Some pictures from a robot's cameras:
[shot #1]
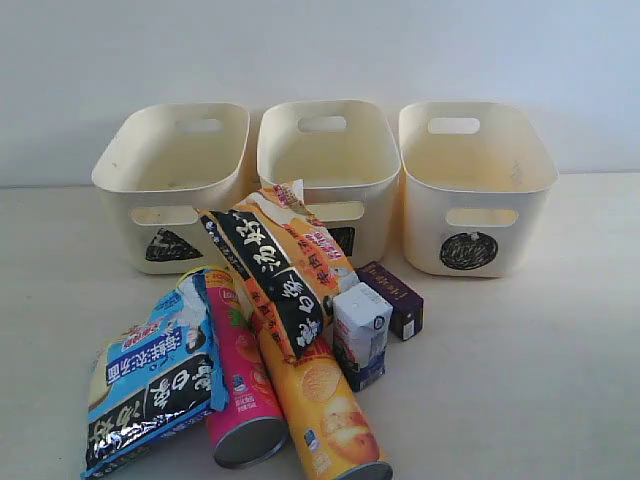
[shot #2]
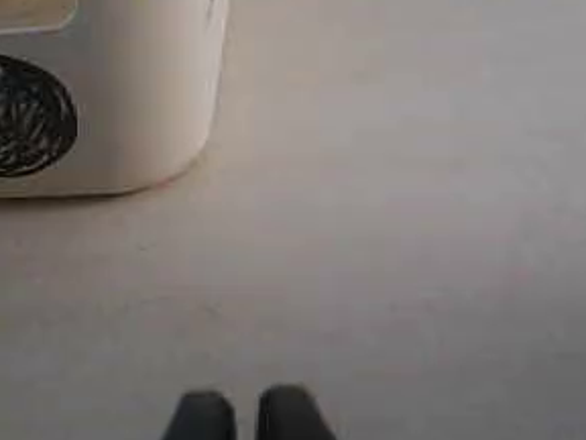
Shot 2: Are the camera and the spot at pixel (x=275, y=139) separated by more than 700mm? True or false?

false

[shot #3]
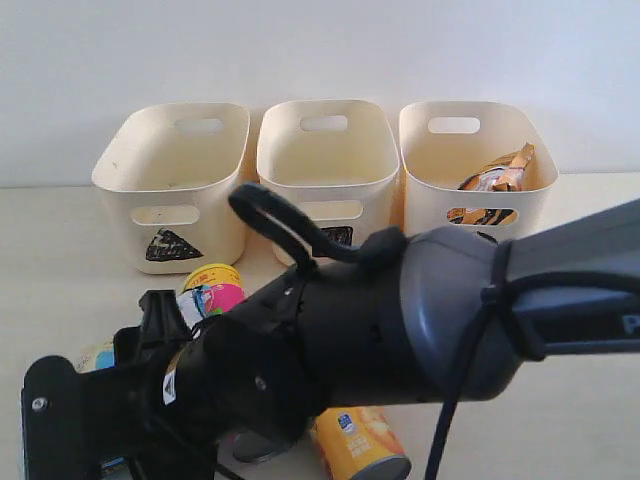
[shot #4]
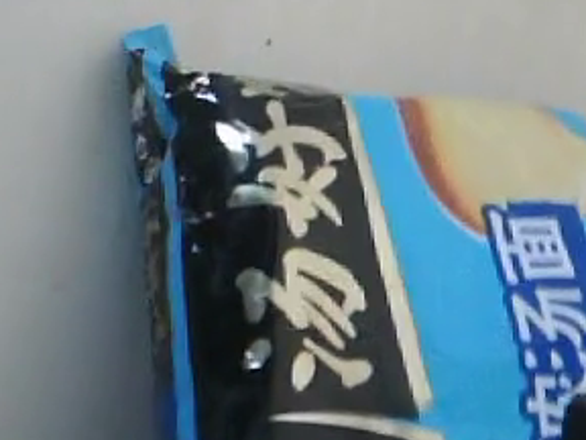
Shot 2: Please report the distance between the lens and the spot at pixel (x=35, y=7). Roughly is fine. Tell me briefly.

Estimated at 587mm.

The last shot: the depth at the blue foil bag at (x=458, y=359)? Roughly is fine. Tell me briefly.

Approximately 189mm.

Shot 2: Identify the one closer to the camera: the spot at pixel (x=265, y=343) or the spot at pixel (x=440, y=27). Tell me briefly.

The spot at pixel (x=265, y=343) is closer to the camera.

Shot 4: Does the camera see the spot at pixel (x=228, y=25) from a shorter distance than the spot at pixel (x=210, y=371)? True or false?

false

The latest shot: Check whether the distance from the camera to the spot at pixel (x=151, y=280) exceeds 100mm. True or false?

true

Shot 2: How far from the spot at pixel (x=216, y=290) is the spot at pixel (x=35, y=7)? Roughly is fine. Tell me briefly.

They're about 265mm apart.

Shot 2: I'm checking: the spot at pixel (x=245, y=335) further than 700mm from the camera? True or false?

false

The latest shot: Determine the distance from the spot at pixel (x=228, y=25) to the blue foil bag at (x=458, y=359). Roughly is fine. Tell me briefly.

About 101mm, straight-line.

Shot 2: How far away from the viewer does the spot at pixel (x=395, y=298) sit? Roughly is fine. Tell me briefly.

Roughly 399mm from the viewpoint.

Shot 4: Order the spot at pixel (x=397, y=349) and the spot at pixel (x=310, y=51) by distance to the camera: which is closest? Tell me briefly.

The spot at pixel (x=397, y=349), by the look of it.

